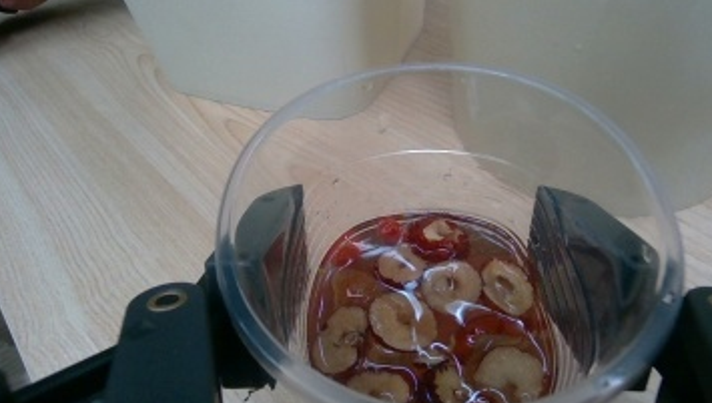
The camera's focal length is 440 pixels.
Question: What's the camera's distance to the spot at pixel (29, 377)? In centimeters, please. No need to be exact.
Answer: 16

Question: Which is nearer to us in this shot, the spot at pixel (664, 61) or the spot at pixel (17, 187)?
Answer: spot at pixel (664, 61)

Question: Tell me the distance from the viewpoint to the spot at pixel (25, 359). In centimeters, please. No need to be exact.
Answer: 16

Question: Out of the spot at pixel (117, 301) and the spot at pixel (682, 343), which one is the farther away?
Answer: spot at pixel (117, 301)

